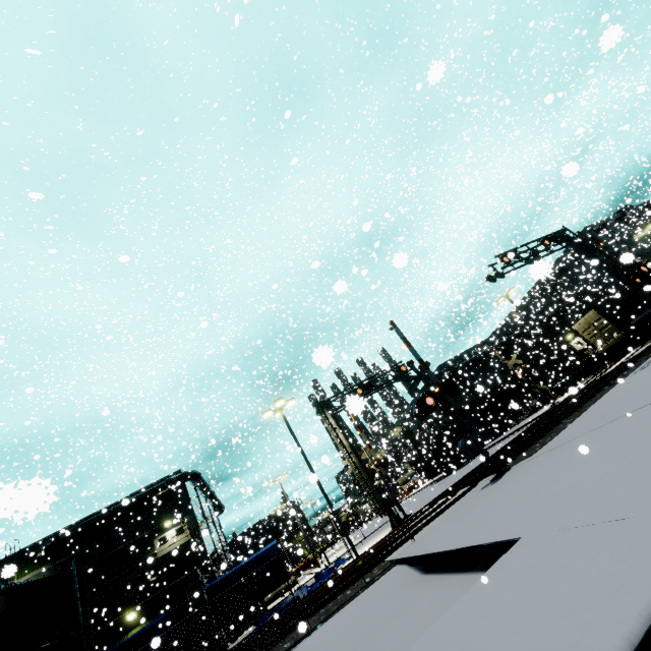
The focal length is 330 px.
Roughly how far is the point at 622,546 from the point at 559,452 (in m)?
6.88

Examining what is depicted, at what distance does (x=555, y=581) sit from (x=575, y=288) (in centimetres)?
6114

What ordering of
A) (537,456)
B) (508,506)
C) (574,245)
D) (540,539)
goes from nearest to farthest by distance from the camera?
(540,539) < (508,506) < (537,456) < (574,245)

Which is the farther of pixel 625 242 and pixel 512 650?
pixel 625 242

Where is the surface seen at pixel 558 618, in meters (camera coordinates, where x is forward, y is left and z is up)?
(2.74, -1.97, -2.47)

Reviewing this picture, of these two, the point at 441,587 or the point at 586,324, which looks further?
the point at 586,324

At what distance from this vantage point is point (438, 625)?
13.4 feet

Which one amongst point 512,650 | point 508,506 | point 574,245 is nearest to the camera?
point 512,650

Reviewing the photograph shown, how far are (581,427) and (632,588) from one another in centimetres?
1190

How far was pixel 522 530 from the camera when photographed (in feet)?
17.1

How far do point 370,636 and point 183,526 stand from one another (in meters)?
29.0

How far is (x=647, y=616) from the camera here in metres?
2.18

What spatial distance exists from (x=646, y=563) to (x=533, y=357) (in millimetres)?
51482

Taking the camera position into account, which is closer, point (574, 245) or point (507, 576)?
point (507, 576)

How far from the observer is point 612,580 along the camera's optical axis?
273cm

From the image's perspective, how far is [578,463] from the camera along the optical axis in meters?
6.64

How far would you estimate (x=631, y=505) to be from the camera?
3.70 m

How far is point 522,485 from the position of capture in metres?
8.11

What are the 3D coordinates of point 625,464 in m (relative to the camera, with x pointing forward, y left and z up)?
(4.94, -4.55, -2.11)

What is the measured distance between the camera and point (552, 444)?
41.5 ft

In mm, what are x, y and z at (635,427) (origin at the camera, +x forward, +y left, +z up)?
(6355, -6048, -1996)

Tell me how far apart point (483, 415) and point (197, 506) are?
36.0 meters

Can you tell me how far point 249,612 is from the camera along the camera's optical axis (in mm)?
24109
